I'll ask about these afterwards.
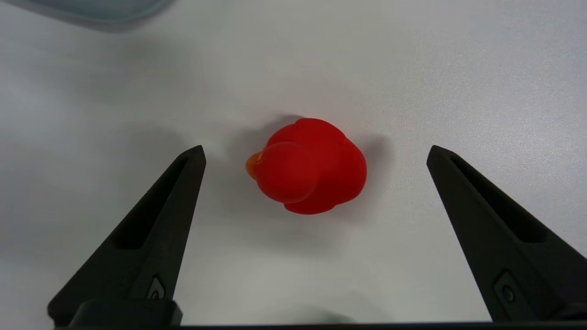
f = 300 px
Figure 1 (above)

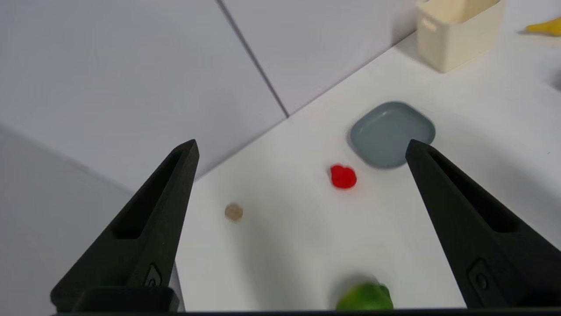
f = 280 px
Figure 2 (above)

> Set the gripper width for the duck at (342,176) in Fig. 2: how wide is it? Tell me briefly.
Close to 5.1 centimetres.
